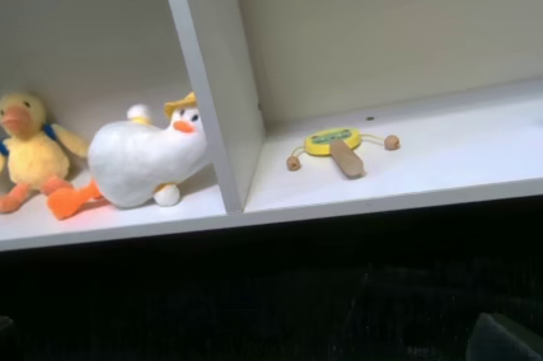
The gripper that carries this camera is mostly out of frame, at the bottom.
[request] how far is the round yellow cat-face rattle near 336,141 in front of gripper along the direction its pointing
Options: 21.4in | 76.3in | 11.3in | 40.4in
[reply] 11.3in
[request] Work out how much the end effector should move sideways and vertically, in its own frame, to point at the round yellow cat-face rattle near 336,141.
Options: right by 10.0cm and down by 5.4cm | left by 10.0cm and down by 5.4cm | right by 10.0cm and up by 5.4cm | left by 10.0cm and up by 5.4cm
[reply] right by 10.0cm and down by 5.4cm
